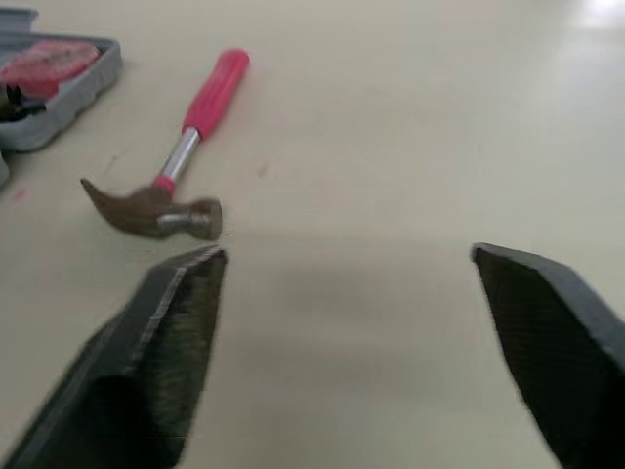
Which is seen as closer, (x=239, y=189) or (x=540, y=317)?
(x=540, y=317)

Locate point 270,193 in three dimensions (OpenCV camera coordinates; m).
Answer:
(-0.023, -0.021, 0.198)

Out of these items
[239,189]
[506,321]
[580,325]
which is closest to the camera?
[580,325]

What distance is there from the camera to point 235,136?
233 millimetres

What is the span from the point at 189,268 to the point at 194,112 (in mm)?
183

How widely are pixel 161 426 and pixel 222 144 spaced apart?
0.618ft

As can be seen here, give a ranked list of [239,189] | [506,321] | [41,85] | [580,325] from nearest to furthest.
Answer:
[580,325] → [506,321] → [239,189] → [41,85]

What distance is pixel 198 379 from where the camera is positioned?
0.074 metres

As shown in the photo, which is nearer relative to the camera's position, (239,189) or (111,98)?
(239,189)

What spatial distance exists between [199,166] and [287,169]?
0.049 m

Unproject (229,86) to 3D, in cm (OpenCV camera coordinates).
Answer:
(-5.8, -10.0, 25.9)

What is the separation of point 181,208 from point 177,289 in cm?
11.3

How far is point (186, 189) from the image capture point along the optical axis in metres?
0.200

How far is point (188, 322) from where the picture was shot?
0.072 meters

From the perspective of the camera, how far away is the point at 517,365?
80mm

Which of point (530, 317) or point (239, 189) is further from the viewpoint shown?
point (239, 189)

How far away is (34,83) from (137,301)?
10.09 inches

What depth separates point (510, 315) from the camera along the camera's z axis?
0.082 meters

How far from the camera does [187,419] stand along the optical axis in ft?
0.228

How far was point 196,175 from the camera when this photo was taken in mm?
208

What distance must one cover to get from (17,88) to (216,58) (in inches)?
5.42

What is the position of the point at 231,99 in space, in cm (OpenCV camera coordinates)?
(-5.7, -9.2, 26.1)

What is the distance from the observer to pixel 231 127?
0.781 feet
